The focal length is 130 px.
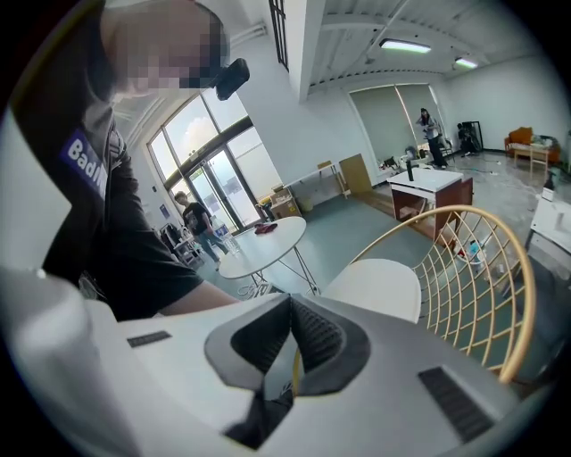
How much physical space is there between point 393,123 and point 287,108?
275.6 centimetres

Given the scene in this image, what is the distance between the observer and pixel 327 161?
2.597 m

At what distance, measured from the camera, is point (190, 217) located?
2043mm

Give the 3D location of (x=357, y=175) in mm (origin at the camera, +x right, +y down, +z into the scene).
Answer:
(1619, -1218, 2877)

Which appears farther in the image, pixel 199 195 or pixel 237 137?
pixel 199 195

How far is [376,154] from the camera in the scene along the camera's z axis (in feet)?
9.215

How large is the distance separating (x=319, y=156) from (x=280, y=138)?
0.959 metres

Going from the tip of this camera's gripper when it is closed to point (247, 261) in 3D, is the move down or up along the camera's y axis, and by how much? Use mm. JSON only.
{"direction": "down", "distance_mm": 91}

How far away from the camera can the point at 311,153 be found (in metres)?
2.768

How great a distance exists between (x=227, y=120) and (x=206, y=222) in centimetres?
264.4

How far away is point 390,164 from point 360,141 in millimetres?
1047

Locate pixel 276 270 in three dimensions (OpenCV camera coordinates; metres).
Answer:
(-0.146, 0.506, 1.500)

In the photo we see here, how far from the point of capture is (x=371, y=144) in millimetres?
2709

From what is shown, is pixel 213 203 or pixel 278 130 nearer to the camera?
pixel 278 130

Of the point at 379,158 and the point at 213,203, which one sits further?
the point at 213,203

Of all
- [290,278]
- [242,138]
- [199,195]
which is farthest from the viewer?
[199,195]

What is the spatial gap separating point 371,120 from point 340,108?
0.877 m

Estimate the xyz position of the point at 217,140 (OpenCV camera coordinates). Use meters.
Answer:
(-1.804, -2.176, 2.824)

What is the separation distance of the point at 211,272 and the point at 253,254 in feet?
7.319

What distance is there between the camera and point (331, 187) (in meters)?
2.934

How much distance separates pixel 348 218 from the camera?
5.929 ft

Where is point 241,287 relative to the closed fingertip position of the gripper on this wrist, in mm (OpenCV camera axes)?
(-571, 690, 1402)

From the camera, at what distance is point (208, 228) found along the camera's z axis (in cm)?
217.7

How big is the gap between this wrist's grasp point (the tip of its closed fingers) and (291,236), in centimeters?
44.7

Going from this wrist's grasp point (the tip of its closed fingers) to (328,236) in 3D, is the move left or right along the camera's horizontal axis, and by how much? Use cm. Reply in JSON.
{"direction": "right", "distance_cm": 50.5}

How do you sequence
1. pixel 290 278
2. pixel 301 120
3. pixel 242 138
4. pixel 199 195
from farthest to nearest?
pixel 199 195 → pixel 242 138 → pixel 301 120 → pixel 290 278

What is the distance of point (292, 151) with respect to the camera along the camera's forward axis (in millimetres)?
2758
